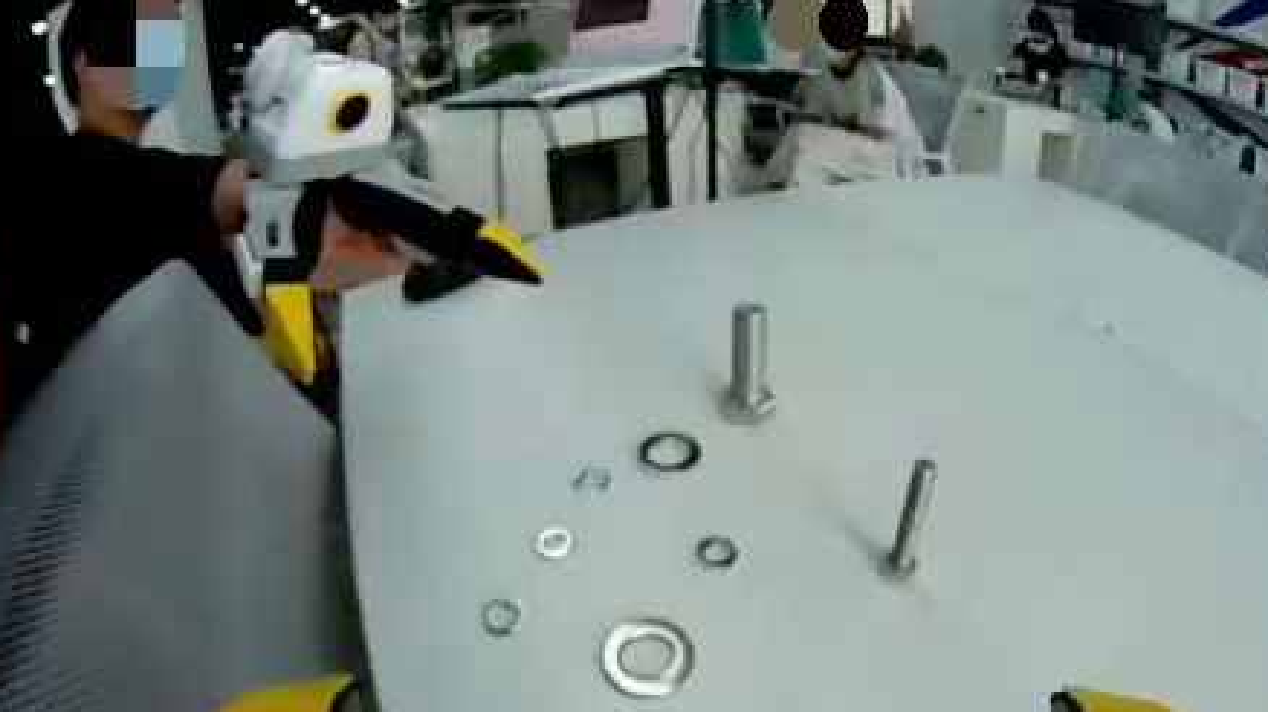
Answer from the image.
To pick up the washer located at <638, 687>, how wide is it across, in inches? Approx. 1.4 in
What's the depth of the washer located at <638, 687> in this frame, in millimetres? Approx. 215 mm
